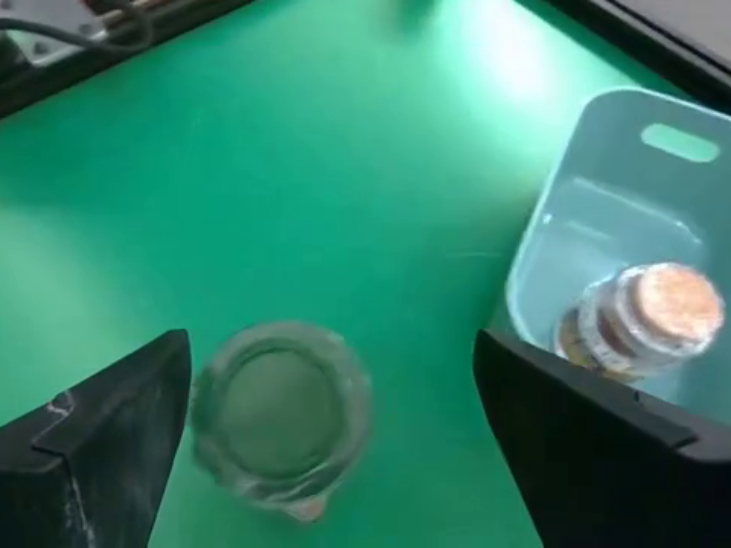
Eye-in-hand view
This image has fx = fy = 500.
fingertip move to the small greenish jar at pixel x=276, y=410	Left: 15 millimeters, down: 18 millimeters, forward: 5 millimeters
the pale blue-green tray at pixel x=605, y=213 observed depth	271 millimeters
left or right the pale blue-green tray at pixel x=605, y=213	Right
